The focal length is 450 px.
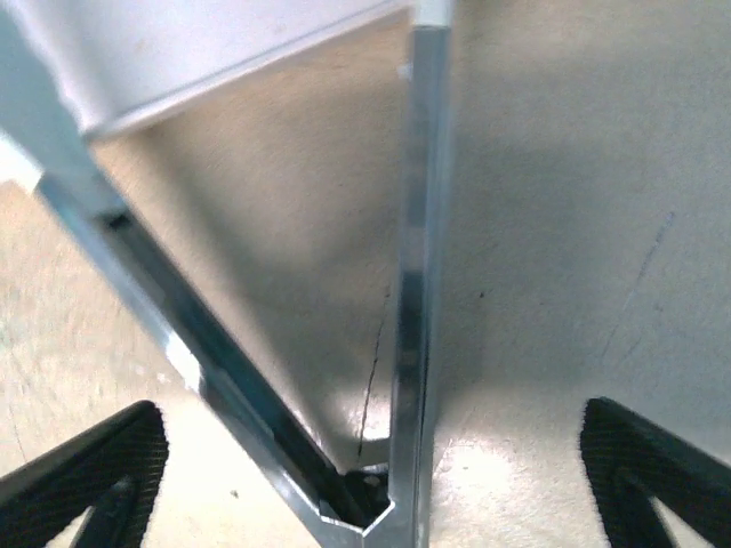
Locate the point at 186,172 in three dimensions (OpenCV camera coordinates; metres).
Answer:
(-0.053, -0.029, 0.133)

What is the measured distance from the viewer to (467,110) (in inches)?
4.69

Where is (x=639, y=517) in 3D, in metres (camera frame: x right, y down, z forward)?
(0.049, 0.044, 0.080)

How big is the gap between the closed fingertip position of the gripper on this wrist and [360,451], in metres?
0.04

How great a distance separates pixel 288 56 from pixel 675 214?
11.1 cm

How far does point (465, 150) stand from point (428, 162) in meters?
0.01

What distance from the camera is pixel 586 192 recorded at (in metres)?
0.12

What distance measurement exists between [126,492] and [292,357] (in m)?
0.06

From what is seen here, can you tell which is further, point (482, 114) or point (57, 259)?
point (57, 259)

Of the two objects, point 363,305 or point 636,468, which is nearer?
point 636,468

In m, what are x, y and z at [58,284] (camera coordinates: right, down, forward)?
(-0.099, 0.004, 0.144)

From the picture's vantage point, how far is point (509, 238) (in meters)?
0.12

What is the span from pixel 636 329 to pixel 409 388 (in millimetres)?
62

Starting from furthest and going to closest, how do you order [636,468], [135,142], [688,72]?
[135,142] > [688,72] > [636,468]

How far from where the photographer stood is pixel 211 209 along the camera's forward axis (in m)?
0.13

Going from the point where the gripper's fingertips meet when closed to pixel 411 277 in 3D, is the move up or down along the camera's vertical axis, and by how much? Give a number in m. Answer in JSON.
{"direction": "up", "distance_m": 0.031}

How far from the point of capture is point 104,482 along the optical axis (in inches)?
3.01

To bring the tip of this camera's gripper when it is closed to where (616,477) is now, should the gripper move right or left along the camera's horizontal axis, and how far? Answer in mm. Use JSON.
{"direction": "right", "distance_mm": 46}

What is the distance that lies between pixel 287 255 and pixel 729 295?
0.383 feet

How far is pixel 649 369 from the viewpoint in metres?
0.12

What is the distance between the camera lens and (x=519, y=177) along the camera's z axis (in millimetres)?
118

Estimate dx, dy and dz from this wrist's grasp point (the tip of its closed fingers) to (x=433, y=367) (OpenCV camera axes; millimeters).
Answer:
(17, -6, 27)

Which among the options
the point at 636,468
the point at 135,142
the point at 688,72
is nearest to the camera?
the point at 636,468

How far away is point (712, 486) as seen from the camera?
0.06 metres

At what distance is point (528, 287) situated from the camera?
120 mm

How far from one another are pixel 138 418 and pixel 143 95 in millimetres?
94

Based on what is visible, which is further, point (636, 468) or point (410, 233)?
point (410, 233)
